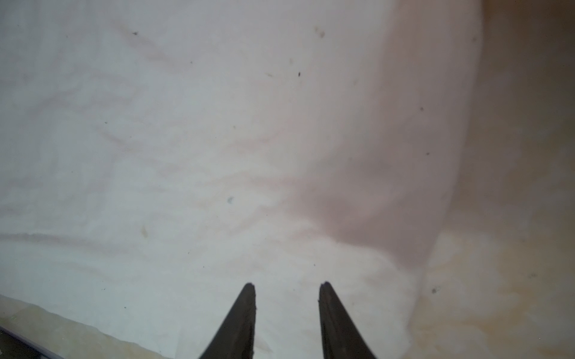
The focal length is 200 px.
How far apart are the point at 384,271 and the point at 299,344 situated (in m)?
0.10

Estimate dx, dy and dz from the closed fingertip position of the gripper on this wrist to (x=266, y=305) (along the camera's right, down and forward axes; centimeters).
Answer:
(-1.5, 4.6, 7.1)

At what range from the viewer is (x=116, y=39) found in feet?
0.48

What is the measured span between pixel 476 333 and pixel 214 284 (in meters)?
0.19

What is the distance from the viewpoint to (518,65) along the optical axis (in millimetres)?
95

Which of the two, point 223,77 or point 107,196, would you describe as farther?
point 107,196

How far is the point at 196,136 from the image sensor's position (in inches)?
5.70

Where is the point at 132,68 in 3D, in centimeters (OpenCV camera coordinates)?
(-11.2, -7.6, 14.7)

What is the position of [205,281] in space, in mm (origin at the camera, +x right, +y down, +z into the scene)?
(-70, 84, 176)

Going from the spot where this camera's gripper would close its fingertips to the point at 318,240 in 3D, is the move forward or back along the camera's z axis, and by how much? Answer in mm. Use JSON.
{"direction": "forward", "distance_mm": 46}

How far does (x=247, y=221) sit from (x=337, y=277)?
2.96 inches

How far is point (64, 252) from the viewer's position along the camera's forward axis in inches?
8.83

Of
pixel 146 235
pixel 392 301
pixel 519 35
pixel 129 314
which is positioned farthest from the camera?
pixel 129 314

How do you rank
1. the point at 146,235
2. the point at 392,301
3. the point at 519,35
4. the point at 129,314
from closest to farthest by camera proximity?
the point at 519,35
the point at 392,301
the point at 146,235
the point at 129,314

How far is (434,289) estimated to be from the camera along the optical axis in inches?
5.05

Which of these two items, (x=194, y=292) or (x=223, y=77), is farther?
(x=194, y=292)

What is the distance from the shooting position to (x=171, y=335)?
8.21 inches

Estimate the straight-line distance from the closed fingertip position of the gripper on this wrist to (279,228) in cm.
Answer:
5.4

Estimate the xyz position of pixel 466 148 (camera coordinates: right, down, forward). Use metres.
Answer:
(0.097, -0.015, 0.108)

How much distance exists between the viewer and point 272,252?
151 millimetres

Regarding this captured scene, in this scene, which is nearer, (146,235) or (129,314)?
(146,235)

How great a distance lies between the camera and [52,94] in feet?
0.57

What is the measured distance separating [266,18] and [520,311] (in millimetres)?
220

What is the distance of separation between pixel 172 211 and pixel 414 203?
6.97 inches

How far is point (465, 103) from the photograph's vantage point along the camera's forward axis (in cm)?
10.3

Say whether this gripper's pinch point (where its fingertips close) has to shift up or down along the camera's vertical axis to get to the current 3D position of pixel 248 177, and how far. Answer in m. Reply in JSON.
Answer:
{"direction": "up", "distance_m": 0.051}
